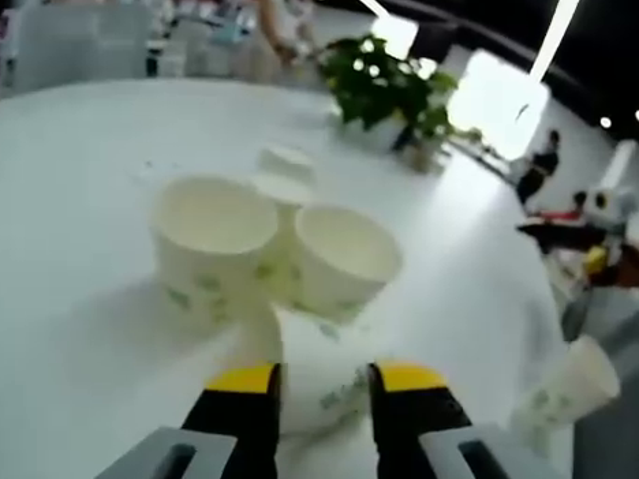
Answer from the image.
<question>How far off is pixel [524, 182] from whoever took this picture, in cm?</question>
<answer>289.9</answer>
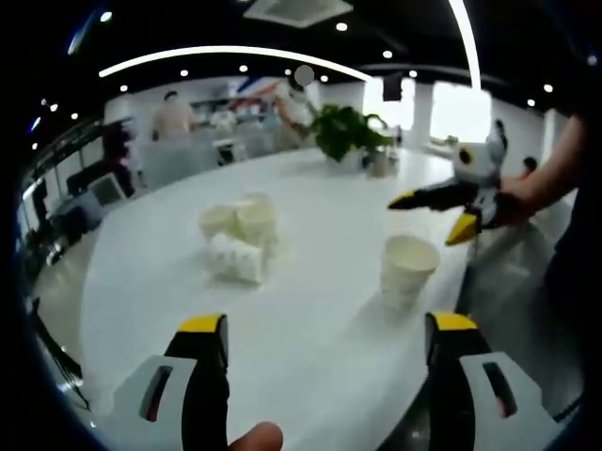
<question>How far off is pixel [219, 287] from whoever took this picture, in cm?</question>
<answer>29.1</answer>
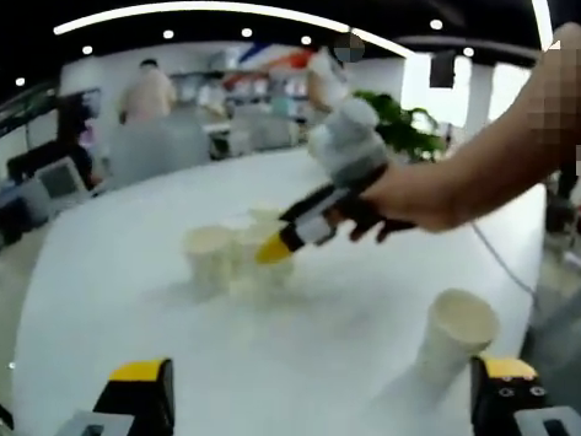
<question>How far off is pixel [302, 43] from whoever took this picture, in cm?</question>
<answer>525.5</answer>
